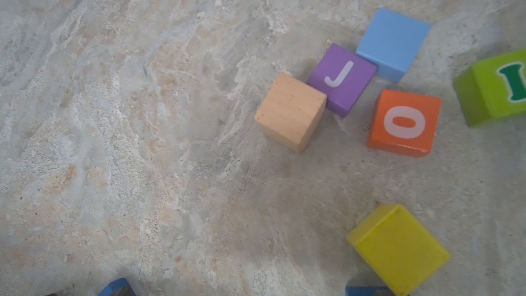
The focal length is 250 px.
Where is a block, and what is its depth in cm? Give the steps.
Location: (392, 241)
Edges: (373, 269), (422, 226)
Size in pixels = √((422 − 373)² + (269 − 226)²) = 65 px
True size ≈ 2.9 cm
Depth = focal length × true size ÷ size in pixels = 250 × 2.9 ÷ 65 = 11.2 cm
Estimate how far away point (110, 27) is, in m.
0.22
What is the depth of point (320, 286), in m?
0.15
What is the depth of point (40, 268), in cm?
20.1
